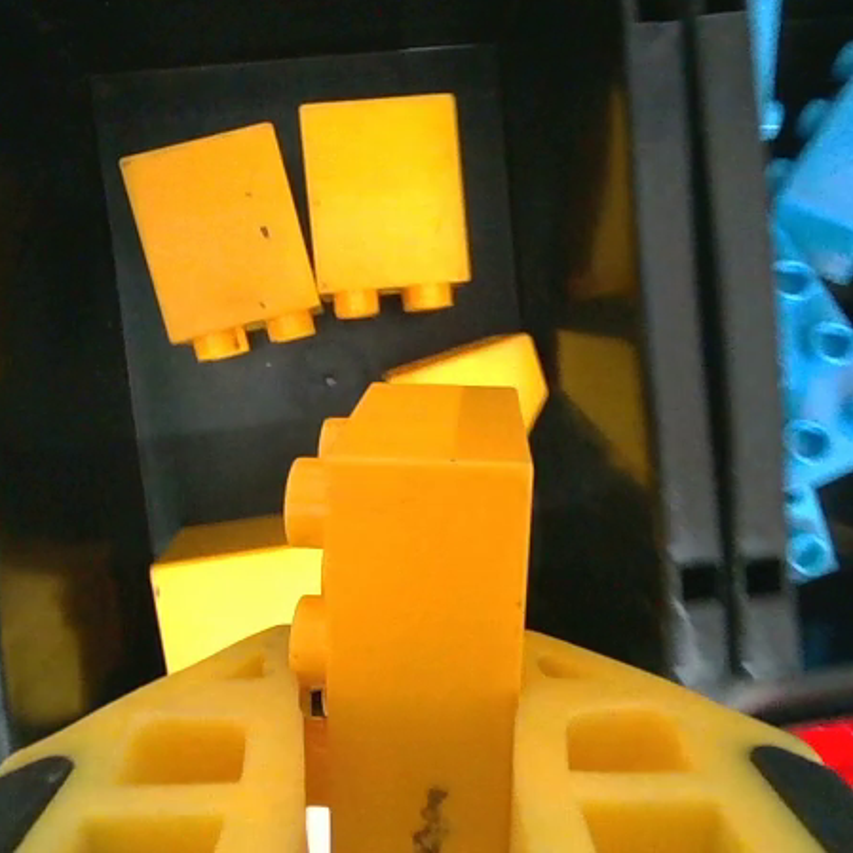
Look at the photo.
how wide the yellow lego seen at x=382, y=158 is?
[A] 0.031 metres [B] 0.015 metres
Answer:
A
Give me the range from the camera to the yellow lego seen at x=382, y=158.
[A] 0.152 metres [B] 0.082 metres
Answer:
A
Could you tell me how far apart the plain yellow plastic brick seen at x=504, y=360 and the yellow lego seen at x=382, y=158 really are?
[A] 0.022 metres [B] 0.032 metres [C] 0.048 metres [D] 0.072 metres
Answer:
C
Camera distance of the plain yellow plastic brick seen at x=504, y=360?
[A] 0.255 metres [B] 0.417 metres [C] 0.682 metres [D] 0.156 metres
Answer:
D
